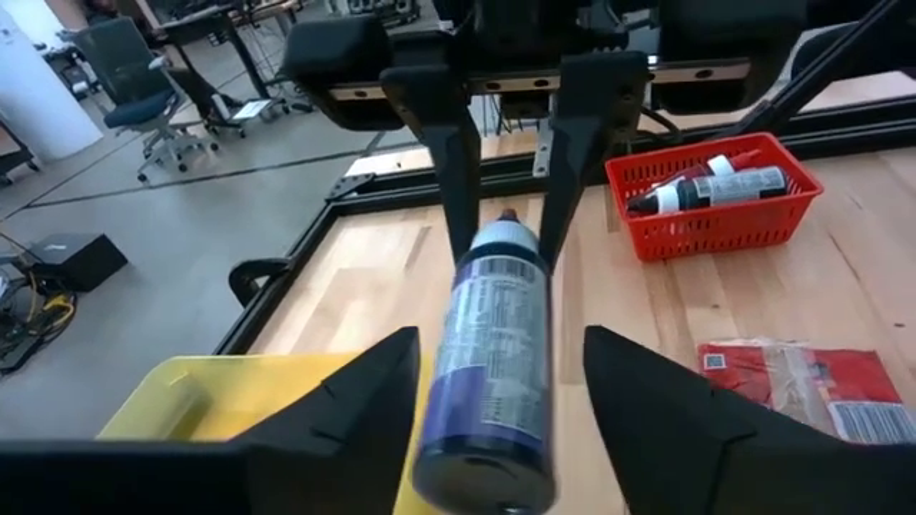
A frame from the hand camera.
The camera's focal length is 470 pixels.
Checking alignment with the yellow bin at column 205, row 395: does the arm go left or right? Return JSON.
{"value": "left"}
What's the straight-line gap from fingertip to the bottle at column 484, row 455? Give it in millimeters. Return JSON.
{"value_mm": 26}
